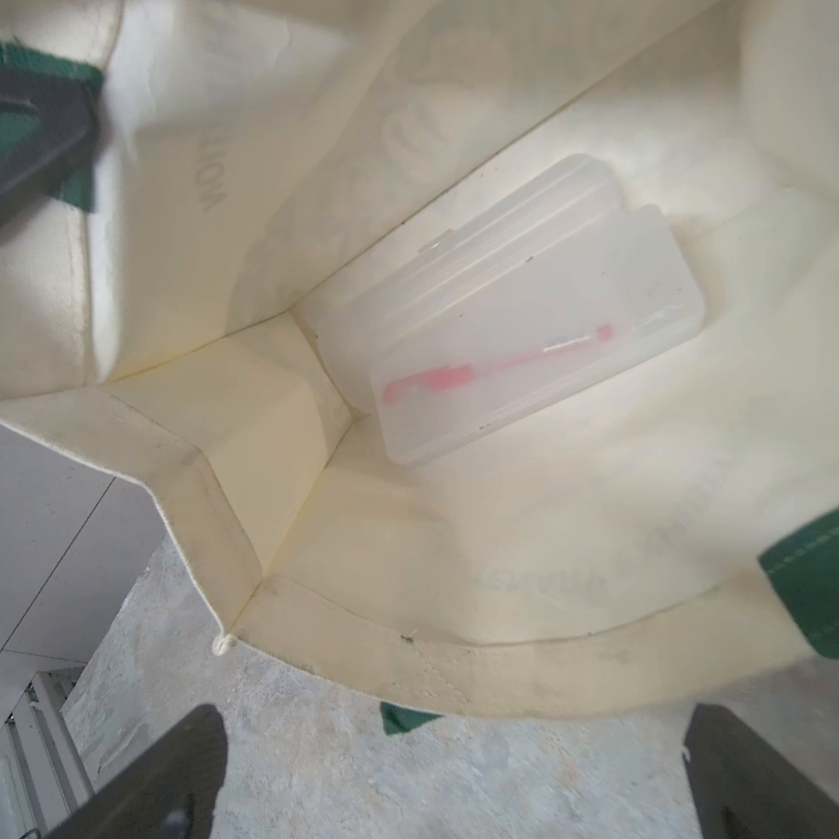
jaw tips to the pencil case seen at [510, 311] forward along the approach axis: 22 cm
the pencil case in-plane fingertip correction: 3 cm right, then 3 cm up
